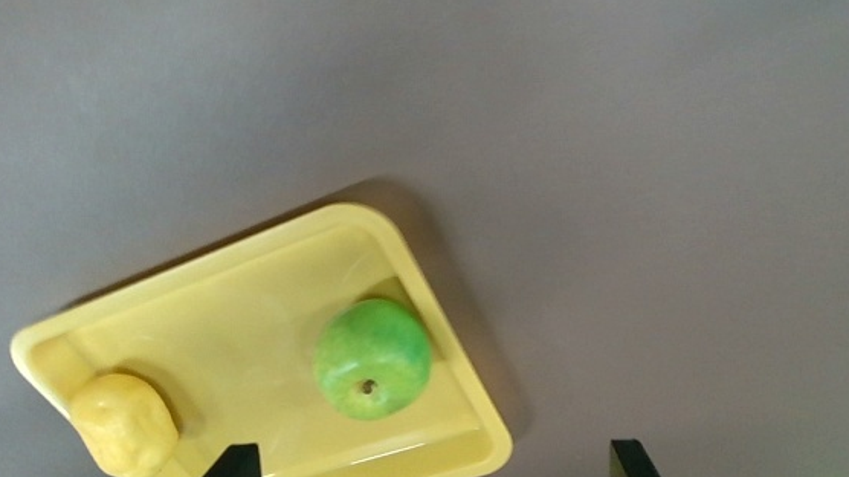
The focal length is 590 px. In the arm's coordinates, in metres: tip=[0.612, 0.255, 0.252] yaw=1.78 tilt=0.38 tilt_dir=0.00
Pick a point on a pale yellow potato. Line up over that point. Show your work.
Pale yellow potato: pixel (121, 418)
Where the gripper would land: (486, 148)
Error right in the image ≈ -0.273 m
Error up in the image ≈ -0.200 m
Image right, in the arm's axes = (cos(yaw), sin(yaw)) = (cos(1.78), sin(1.78)) = (-0.208, 0.978)
Image up, in the arm's axes = (-sin(yaw), cos(yaw)) = (-0.978, -0.208)
Move = error right * image right + error up * image up = -0.273 * (-0.208, 0.978) + (-0.200) * (-0.978, -0.208) = (0.252, -0.225) m
Goal = tip + move = (0.612, 0.255) + (0.252, -0.225) = (0.864, 0.030) m
Distance to move = sqrt(0.252^2 + (-0.225)^2) = 0.338 m
Lined up before the move (within 0.02 m)? 0.338 >= 0.02, so no
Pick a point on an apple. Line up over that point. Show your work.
Apple: pixel (371, 361)
Where the gripper would land: (486, 148)
Error right in the image ≈ -0.072 m
Error up in the image ≈ -0.127 m
Image right, in the arm's axes = (cos(yaw), sin(yaw)) = (cos(1.78), sin(1.78)) = (-0.208, 0.978)
Image up, in the arm's axes = (-sin(yaw), cos(yaw)) = (-0.978, -0.208)
Move = error right * image right + error up * image up = -0.072 * (-0.208, 0.978) + (-0.127) * (-0.978, -0.208) = (0.139, -0.044) m
Goal = tip + move = (0.612, 0.255) + (0.139, -0.044) = (0.751, 0.211) m
Distance to move = sqrt(0.139^2 + (-0.044)^2) = 0.146 m
Lined up before the move (within 0.02 m)? 0.146 >= 0.02, so no
